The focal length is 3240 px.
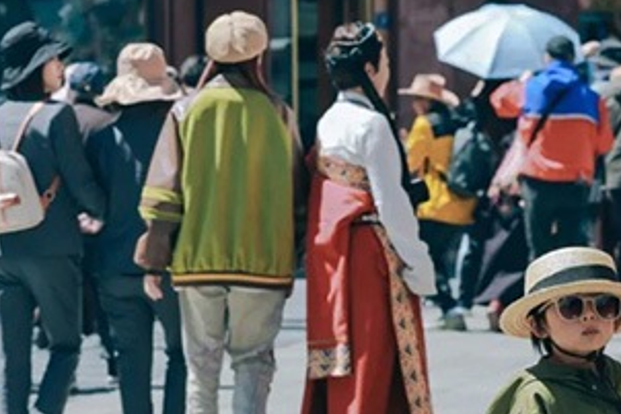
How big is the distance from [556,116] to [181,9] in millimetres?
8191

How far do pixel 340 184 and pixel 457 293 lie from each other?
930cm

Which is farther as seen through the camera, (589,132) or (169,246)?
(589,132)

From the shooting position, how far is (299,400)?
16.1 metres

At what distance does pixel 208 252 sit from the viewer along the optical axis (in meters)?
12.4

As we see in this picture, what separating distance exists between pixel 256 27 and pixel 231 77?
22 centimetres

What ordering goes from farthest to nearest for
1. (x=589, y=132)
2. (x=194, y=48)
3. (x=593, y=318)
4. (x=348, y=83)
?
(x=194, y=48) → (x=589, y=132) → (x=348, y=83) → (x=593, y=318)

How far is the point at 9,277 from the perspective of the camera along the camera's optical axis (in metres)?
13.2

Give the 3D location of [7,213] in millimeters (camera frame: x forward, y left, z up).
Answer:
(12988, 1216, -25)

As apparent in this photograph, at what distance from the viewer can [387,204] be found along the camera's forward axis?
12.2m

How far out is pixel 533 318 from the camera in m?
6.87

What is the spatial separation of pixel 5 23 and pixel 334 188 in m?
14.5

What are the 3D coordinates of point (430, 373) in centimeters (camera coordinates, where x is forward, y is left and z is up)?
(1741, -65, -90)

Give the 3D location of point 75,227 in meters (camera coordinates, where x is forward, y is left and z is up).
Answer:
(13.18, 0.96, -0.08)

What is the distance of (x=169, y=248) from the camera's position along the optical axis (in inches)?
494

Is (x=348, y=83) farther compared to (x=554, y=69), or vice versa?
(x=554, y=69)

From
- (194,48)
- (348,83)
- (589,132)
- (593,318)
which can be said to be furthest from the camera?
(194,48)

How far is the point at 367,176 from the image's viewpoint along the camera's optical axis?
12.3 metres

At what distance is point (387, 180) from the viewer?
1221cm

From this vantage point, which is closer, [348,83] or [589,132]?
[348,83]

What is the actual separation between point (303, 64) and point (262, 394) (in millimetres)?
16117

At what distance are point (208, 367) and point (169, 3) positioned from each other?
47.2ft

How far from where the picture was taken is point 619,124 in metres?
20.2
